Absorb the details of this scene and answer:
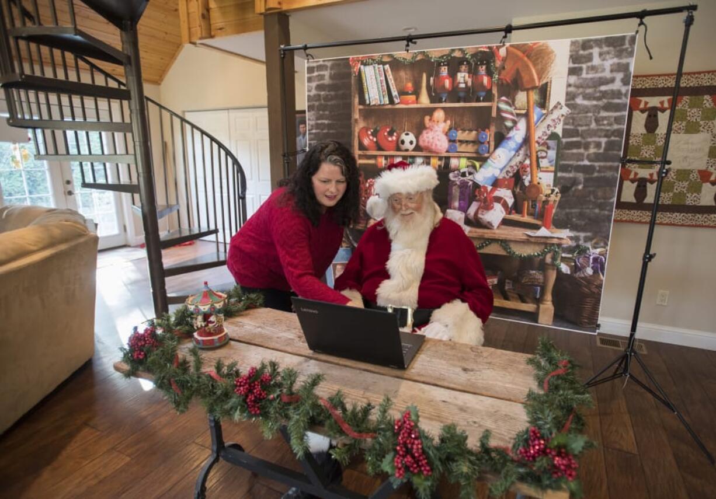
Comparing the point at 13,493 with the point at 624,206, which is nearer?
the point at 13,493

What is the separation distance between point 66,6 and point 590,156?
4.81 metres

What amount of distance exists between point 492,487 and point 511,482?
40 millimetres

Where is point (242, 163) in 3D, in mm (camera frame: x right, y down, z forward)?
(-1523, -1128, 5406)

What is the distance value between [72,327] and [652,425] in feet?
10.3

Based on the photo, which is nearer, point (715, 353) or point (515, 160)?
point (515, 160)

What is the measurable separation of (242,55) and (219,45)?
0.46 metres

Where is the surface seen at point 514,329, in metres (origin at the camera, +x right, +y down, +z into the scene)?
(1.17, 0.60, 3.08)

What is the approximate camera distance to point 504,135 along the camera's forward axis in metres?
2.18

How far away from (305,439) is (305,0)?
107 inches

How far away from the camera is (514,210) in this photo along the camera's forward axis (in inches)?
87.6

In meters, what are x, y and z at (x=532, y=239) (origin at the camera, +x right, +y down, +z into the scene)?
(0.94, -0.05, 2.20)

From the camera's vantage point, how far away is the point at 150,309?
3.58 meters

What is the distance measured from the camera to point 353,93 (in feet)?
8.27

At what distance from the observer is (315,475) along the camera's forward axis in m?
1.28

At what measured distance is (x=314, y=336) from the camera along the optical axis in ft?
4.13

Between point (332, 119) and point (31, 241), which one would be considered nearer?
point (31, 241)

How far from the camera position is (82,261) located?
95.3 inches

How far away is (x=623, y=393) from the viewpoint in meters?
2.28

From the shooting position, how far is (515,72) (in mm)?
2102

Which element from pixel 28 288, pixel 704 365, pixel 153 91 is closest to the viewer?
pixel 28 288

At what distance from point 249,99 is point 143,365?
457 cm

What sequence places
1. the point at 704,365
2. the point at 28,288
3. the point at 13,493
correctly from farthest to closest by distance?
the point at 704,365, the point at 28,288, the point at 13,493
